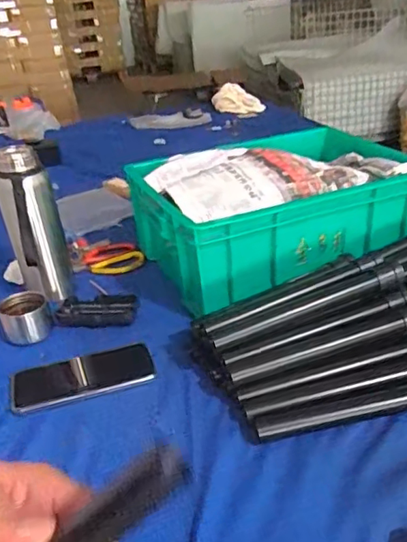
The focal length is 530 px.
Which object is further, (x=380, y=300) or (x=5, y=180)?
(x=5, y=180)

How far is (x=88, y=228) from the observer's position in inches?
40.29

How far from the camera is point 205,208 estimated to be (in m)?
0.727

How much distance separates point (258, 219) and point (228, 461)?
0.316 meters

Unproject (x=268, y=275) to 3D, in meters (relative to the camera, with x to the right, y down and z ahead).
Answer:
(0.094, 0.010, 0.734)

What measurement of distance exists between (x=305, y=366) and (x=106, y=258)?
445mm

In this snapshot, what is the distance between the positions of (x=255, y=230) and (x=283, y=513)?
36.4 centimetres

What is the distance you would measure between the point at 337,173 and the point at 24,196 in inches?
17.71

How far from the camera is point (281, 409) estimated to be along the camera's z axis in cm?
54.1

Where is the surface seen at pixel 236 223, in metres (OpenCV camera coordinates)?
(0.045, -0.055, 0.678)

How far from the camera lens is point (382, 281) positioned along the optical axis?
2.077 ft

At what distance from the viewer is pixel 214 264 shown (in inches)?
27.26

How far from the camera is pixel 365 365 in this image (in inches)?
23.02

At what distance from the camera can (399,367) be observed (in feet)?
1.881

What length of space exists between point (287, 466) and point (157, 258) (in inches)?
18.60

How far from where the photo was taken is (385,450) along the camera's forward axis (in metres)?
0.492

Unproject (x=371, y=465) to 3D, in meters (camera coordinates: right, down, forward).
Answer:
(0.161, 0.185, 0.479)

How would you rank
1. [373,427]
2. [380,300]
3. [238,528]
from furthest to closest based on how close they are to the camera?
[380,300]
[373,427]
[238,528]

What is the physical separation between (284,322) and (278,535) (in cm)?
24.5

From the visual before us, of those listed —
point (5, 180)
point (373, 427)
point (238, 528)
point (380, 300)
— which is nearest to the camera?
point (238, 528)

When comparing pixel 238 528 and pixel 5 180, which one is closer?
pixel 238 528

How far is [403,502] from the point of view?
43.8cm

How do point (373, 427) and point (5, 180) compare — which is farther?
point (5, 180)
